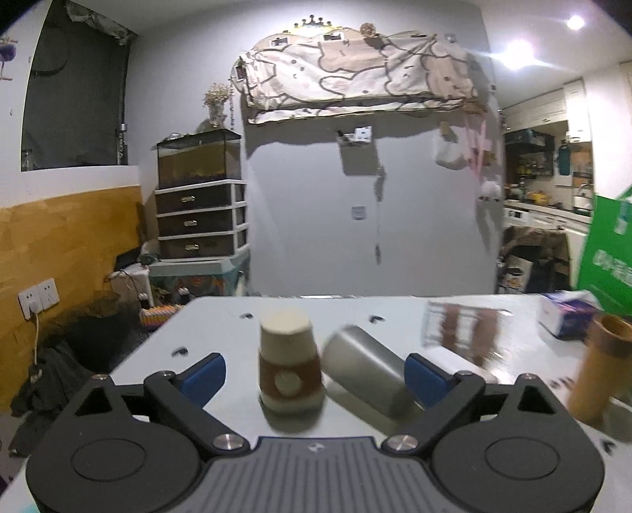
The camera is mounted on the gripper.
where is the grey metal cup relative to the camera? answer as x, y, z in centimetres, using x right, y down, z forward. [4.4, 8.1, 32.4]
